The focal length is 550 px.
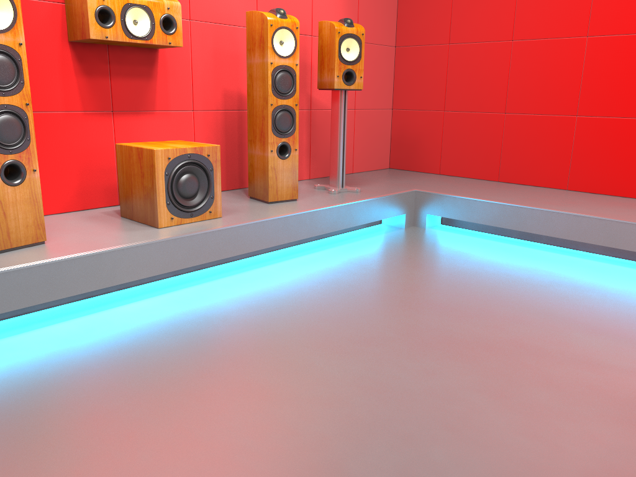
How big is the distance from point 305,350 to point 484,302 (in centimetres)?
90

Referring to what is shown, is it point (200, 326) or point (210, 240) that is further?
point (210, 240)

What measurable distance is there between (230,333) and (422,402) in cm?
76

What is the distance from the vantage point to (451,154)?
4352mm

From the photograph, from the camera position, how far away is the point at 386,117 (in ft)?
15.1

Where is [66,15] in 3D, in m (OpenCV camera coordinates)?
(-1.19, -1.06, 2.62)

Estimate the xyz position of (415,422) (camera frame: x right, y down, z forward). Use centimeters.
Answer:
(26, 50, 149)

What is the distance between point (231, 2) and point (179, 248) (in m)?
1.71

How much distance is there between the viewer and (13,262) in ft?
6.50

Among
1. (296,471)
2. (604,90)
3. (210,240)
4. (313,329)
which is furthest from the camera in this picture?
(604,90)

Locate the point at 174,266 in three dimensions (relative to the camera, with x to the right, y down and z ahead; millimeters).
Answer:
(-623, 120, 2396)

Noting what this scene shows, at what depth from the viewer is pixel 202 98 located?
3.26m

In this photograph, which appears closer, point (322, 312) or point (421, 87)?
point (322, 312)

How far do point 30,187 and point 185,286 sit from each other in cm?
76

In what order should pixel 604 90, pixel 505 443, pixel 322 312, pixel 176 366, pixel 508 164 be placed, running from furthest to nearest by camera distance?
pixel 508 164 → pixel 604 90 → pixel 322 312 → pixel 176 366 → pixel 505 443

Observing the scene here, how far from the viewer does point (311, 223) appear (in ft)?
9.83

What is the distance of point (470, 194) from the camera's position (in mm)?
3579

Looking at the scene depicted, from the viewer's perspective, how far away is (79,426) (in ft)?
4.73

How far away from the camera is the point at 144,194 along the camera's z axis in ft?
8.34

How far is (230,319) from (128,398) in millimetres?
619

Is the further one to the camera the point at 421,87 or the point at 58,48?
the point at 421,87

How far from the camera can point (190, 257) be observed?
2.45 metres

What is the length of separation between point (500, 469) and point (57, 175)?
2.40 meters
